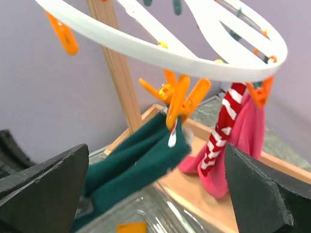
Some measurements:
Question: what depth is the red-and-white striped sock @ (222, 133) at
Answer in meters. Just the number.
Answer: 0.44

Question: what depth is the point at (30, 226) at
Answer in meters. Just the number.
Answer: 0.09

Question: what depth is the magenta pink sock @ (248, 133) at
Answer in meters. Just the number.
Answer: 0.41

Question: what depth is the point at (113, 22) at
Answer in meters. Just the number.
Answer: 0.49

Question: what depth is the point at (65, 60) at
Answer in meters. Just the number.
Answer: 0.57

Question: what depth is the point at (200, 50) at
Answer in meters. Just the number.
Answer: 0.74

